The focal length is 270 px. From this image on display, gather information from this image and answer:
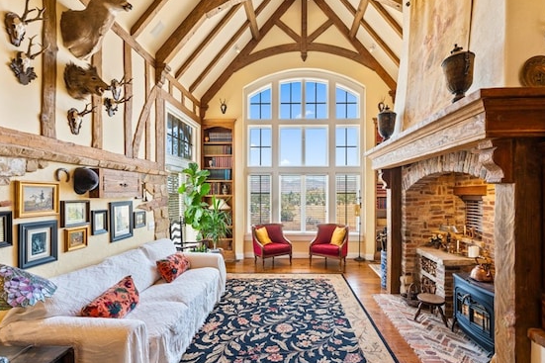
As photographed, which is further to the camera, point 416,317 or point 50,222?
point 416,317

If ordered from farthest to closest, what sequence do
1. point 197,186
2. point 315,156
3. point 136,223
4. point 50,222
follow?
1. point 315,156
2. point 197,186
3. point 136,223
4. point 50,222

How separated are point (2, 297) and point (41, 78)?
6.04ft

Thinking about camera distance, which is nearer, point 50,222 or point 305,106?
point 50,222

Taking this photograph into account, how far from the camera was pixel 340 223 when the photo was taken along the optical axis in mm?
6438

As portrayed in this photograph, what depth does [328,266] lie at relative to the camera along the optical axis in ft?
18.6

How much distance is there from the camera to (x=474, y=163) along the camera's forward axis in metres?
2.35

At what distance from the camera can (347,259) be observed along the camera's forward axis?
20.3 feet

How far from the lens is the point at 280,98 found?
6744mm

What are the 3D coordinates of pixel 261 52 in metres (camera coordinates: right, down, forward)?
(-0.23, -2.95, 6.41)

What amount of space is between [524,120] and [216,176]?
5.67 meters

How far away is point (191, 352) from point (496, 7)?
12.7 feet

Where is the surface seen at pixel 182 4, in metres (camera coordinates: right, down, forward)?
(-1.25, -2.49, 4.03)

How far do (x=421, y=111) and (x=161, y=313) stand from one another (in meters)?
3.31

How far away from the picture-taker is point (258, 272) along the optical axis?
17.5ft

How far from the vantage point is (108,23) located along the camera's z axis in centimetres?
268

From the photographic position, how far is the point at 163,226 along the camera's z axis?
4.54m

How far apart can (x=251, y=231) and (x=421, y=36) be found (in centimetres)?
497

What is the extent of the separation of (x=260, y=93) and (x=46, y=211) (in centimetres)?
526

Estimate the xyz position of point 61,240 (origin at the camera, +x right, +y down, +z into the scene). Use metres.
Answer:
(-1.91, 0.55, 2.60)

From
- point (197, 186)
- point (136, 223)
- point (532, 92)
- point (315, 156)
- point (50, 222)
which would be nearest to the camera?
point (532, 92)

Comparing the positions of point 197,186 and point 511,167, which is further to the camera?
point 197,186

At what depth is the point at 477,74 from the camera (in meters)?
2.05
